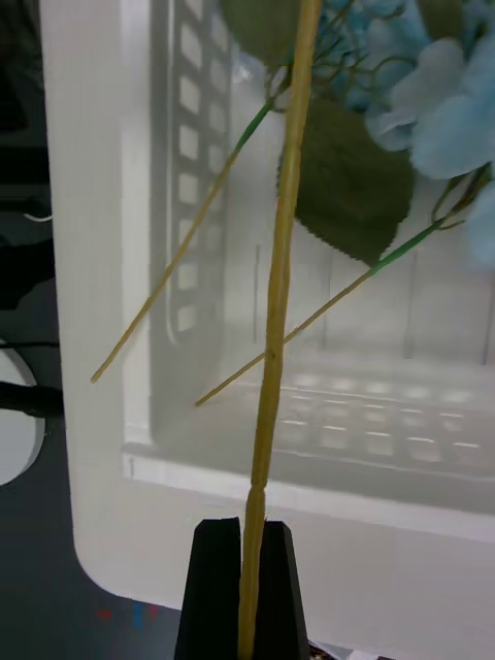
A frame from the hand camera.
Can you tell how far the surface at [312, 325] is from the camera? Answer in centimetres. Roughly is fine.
Around 29 centimetres
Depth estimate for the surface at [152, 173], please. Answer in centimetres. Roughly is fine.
Around 21 centimetres
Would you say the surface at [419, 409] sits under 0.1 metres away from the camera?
No
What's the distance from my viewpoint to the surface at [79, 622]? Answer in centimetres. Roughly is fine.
Around 139 centimetres
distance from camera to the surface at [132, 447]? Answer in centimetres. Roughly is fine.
Around 23 centimetres
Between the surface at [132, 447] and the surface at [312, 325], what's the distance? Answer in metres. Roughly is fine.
Around 0.15 metres
